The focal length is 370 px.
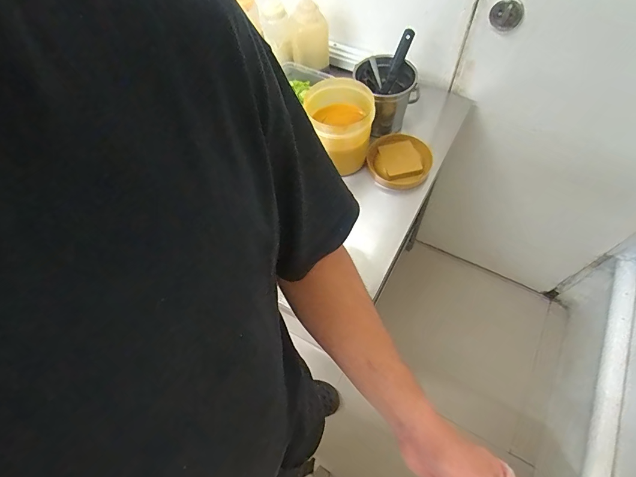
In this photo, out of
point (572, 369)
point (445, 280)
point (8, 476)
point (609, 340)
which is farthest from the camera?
point (445, 280)

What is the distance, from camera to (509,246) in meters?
1.28

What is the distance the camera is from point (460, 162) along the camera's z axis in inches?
45.76

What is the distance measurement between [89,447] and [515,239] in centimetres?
128.5

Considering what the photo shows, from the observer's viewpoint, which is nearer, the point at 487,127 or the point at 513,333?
the point at 487,127

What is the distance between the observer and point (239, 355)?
37.3 cm

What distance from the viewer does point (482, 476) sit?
0.33 metres

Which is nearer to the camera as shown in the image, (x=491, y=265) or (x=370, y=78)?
(x=370, y=78)

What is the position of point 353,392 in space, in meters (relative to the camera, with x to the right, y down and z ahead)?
(0.119, 0.520, 1.249)

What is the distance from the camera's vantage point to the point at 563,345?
4.009 feet

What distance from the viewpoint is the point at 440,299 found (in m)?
1.47

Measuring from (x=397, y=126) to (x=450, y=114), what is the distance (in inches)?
5.49

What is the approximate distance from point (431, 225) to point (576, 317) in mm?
579

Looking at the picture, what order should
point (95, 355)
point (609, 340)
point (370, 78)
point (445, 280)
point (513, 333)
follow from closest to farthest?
1. point (95, 355)
2. point (370, 78)
3. point (609, 340)
4. point (513, 333)
5. point (445, 280)

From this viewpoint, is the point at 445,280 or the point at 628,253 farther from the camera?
the point at 445,280

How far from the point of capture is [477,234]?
4.390 feet

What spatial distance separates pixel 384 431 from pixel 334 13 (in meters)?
1.20

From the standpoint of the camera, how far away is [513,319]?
1328 mm

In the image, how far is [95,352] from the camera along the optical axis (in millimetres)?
341

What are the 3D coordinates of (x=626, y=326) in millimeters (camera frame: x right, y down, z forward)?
(779, 223, 933)

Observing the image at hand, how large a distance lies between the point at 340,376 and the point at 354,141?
2.845 feet

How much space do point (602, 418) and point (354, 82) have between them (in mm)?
963

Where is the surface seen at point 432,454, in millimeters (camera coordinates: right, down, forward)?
(110, 208, 356)
